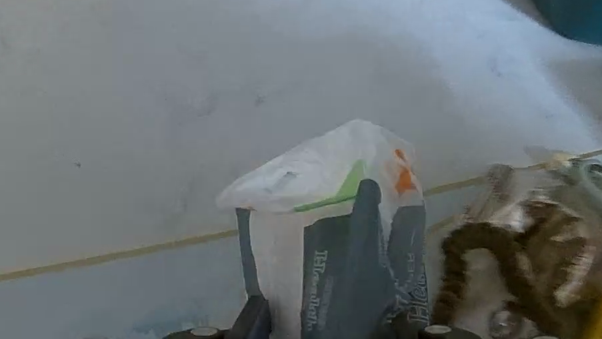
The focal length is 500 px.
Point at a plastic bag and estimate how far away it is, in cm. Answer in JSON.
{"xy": [331, 221], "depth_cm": 12.7}
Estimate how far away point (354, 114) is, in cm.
31.4
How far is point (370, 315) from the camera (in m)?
0.126
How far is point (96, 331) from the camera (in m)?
0.204
